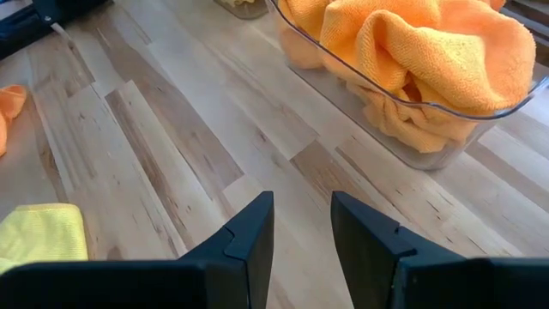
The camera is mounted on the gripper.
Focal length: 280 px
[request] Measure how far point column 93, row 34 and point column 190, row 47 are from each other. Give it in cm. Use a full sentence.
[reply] The 3D distance between point column 93, row 34 and point column 190, row 47 comes to 19.4 centimeters.
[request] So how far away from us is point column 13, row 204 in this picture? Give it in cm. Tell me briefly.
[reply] The depth at point column 13, row 204 is 32.6 centimeters.
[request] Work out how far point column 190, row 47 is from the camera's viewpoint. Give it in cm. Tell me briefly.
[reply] Point column 190, row 47 is at a depth of 40.5 centimeters.
